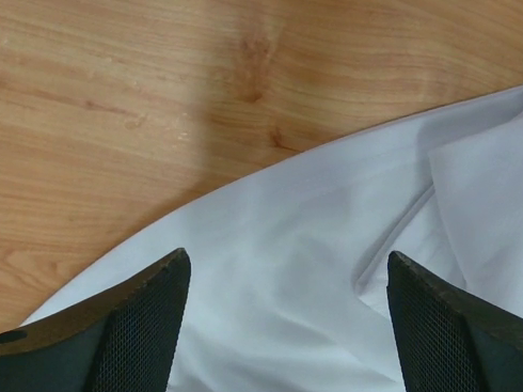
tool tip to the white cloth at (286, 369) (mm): 99
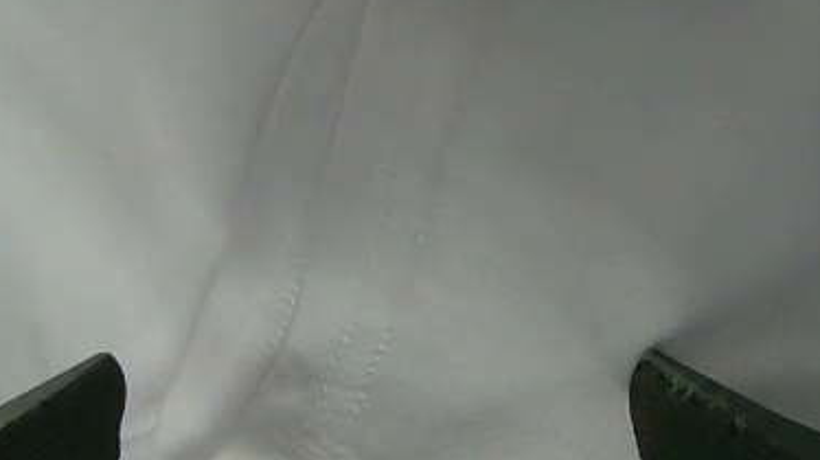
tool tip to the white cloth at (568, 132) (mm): 54
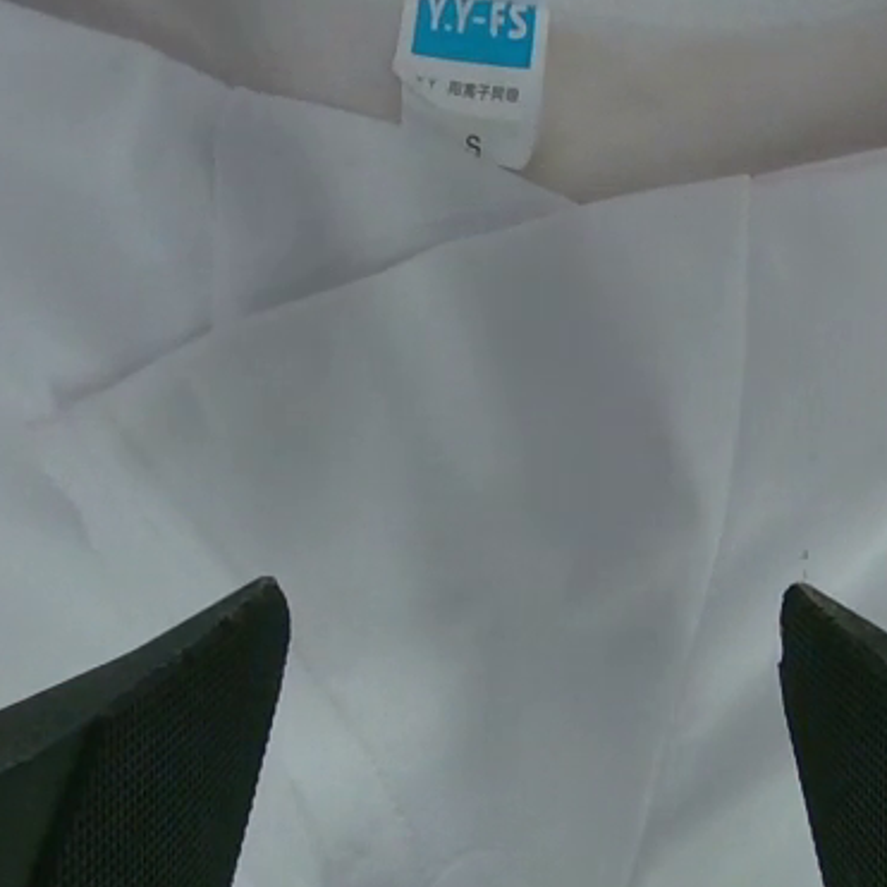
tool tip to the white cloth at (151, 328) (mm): 92
